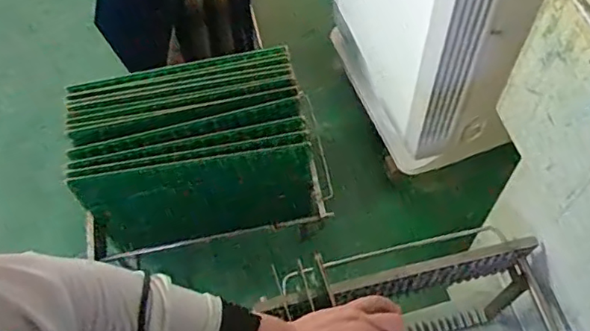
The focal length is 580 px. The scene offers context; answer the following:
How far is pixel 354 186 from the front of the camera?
1.825 m

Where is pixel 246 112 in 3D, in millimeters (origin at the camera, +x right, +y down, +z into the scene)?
(-118, -129, 1421)

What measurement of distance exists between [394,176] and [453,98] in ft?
1.360

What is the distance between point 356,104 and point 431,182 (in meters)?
0.383

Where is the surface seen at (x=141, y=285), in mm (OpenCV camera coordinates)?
(-134, 106, 507)

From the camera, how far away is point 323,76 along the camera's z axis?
2.077m

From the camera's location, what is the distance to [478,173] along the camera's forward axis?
5.581 feet

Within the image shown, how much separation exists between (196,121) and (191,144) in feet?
0.188

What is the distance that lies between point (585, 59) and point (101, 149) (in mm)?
1073

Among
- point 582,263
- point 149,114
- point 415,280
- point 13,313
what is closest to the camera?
point 13,313

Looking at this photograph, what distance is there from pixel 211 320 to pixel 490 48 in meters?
0.968

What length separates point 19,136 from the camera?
1979 mm

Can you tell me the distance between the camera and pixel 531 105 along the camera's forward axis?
30.74 inches

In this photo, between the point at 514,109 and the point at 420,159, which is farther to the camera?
the point at 420,159

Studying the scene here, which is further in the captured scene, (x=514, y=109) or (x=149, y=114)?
(x=149, y=114)

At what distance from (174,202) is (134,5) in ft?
3.220

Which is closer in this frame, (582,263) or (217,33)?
(582,263)

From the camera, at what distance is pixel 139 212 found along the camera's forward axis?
149.0cm

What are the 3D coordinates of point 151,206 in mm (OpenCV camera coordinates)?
(-371, 107, 1495)

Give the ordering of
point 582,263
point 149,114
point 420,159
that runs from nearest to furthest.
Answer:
point 582,263 < point 149,114 < point 420,159

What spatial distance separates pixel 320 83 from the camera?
6.782ft

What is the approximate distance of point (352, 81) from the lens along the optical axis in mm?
1911

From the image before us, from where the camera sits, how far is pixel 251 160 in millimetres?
1508
